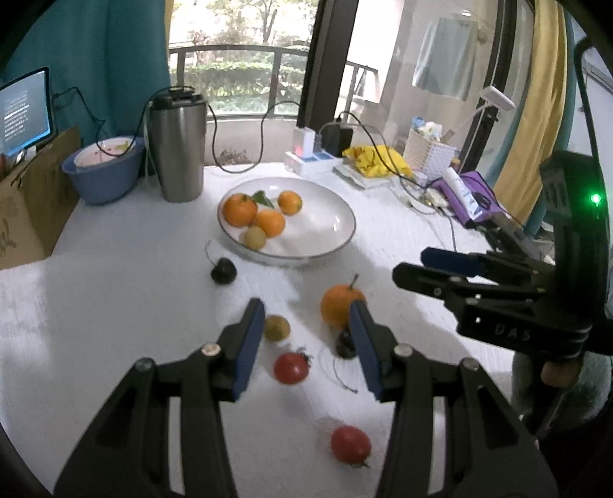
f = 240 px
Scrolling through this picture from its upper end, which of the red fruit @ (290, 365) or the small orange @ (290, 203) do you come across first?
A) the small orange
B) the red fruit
A
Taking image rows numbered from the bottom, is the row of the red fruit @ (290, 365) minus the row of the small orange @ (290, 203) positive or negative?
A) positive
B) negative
B
